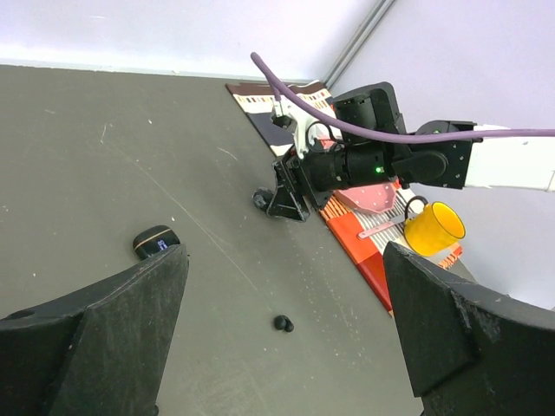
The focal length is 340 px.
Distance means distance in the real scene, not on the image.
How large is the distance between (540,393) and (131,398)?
0.10m

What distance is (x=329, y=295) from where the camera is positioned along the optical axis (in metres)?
0.53

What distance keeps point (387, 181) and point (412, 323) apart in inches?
12.56

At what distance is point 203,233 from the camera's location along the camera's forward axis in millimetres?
478

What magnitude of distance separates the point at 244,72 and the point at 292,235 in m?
0.45

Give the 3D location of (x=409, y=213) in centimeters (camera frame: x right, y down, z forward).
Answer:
(28.4, 1.1, 75.2)

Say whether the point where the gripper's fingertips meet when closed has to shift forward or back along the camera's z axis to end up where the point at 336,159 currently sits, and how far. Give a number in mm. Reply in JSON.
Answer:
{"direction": "forward", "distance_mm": 287}

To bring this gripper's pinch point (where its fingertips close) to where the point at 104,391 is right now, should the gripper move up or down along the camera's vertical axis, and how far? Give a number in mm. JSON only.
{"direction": "down", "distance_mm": 26}

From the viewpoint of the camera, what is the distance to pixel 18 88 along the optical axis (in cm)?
46.5

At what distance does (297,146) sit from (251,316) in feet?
0.76

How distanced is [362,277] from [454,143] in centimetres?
30.4

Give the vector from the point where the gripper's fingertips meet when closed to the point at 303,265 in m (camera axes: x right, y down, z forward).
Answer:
(0.032, 0.071, 0.386)

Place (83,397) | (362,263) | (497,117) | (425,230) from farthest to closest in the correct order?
1. (497,117)
2. (425,230)
3. (362,263)
4. (83,397)

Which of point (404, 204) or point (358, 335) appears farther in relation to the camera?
point (404, 204)

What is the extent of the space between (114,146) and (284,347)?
1.212ft

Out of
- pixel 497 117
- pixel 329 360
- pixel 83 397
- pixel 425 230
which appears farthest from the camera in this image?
pixel 497 117

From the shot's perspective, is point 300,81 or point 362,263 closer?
point 362,263

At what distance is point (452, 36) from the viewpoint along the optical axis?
0.76 metres

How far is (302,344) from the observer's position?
453mm

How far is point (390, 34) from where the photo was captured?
33.56 inches

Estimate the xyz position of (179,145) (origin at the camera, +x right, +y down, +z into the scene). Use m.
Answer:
(-0.167, -0.104, 0.553)

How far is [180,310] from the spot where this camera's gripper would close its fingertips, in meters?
0.30

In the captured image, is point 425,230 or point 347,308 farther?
point 425,230

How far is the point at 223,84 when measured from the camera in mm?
714

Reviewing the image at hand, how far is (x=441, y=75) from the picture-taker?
2.588 feet

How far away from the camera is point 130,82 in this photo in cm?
57.9

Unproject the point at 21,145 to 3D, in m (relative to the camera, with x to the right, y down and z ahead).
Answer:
(-0.327, -0.080, 0.420)
